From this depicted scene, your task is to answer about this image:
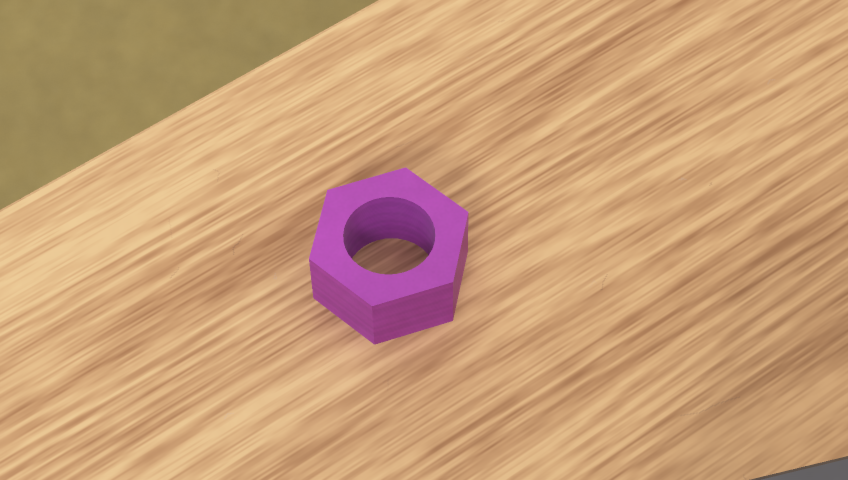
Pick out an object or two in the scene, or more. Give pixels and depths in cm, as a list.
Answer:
- nut (387, 217): 44.1 cm

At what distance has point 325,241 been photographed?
16.84 inches

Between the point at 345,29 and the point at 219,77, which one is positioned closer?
the point at 345,29

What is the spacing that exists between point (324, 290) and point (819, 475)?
15.2 cm

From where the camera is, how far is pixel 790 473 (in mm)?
309

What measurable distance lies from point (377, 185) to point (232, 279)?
40 mm

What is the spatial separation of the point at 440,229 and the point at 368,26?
75 millimetres

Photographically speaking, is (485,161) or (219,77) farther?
(219,77)

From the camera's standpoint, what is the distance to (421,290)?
1.380 feet

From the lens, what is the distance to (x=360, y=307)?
0.42 metres

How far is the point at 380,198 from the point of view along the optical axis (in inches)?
17.09

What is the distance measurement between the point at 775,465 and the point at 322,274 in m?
0.11

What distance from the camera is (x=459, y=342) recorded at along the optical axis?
0.43 meters

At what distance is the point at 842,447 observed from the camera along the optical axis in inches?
16.46

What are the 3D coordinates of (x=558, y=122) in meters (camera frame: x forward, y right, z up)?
(0.466, 0.032, 0.028)

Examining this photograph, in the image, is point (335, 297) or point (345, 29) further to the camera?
point (345, 29)

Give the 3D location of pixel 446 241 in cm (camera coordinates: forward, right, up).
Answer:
(42.7, 0.5, 0.0)

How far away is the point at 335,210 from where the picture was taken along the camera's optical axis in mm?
432
